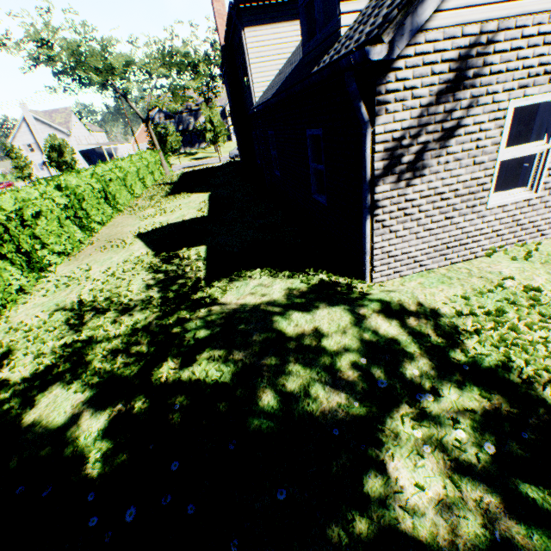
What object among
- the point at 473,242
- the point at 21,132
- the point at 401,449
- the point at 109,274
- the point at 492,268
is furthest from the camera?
the point at 21,132

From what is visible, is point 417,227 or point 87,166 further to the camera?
point 87,166

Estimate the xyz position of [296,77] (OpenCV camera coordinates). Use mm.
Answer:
(462, -4328, 6035)

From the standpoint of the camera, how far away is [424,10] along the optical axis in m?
2.96

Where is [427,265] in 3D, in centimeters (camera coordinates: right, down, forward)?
(280, -18, 507)

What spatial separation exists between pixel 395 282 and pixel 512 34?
3.66 meters

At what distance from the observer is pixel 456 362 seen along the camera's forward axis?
323 cm

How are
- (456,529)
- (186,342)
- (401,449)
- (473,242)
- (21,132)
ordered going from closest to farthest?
(456,529) → (401,449) → (186,342) → (473,242) → (21,132)

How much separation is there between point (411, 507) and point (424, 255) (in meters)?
3.84

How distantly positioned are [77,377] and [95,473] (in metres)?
1.67

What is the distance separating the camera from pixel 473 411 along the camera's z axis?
278cm

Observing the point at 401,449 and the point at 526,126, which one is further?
the point at 526,126

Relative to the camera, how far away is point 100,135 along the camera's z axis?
66875 mm

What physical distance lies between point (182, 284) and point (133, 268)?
7.24 feet

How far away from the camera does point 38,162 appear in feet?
176

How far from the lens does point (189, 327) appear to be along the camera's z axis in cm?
464

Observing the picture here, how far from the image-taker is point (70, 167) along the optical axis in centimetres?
3447

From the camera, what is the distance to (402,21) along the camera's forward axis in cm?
289

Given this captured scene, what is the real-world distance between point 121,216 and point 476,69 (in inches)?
583

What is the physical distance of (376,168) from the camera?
13.3ft

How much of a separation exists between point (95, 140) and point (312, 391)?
80455mm

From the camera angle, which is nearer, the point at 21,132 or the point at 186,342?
the point at 186,342

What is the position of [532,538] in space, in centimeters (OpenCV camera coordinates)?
(189, 193, 202)
